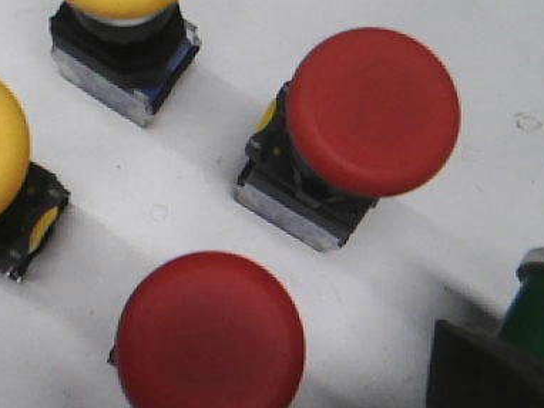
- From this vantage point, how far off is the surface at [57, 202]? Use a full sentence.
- The estimated depth of the surface at [57, 202] from the camera is 17.5 cm.
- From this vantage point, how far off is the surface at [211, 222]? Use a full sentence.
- The estimated depth of the surface at [211, 222] from the camera is 22.1 cm.
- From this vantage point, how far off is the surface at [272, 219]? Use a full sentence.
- The estimated depth of the surface at [272, 219] from the camera is 21.9 cm.
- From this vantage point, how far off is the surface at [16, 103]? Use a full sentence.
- The estimated depth of the surface at [16, 103] from the camera is 14.4 cm.
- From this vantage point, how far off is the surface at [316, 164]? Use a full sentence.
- The estimated depth of the surface at [316, 164] from the camera is 15.3 cm.
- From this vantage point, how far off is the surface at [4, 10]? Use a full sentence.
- The estimated depth of the surface at [4, 10] from the camera is 22.3 cm.
